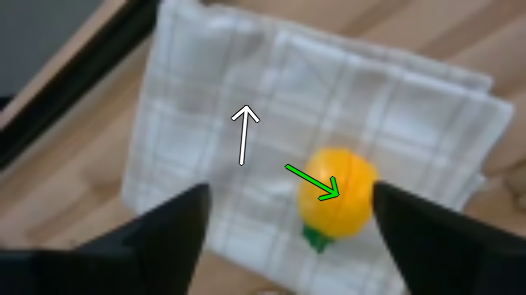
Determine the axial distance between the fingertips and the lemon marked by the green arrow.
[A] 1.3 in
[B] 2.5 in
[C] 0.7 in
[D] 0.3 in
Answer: [A]
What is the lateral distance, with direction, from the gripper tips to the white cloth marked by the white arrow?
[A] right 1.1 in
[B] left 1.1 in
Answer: [B]
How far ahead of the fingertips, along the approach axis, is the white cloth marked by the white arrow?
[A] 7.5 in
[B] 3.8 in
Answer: [B]
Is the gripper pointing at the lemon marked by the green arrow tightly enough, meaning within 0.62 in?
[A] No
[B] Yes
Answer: [A]
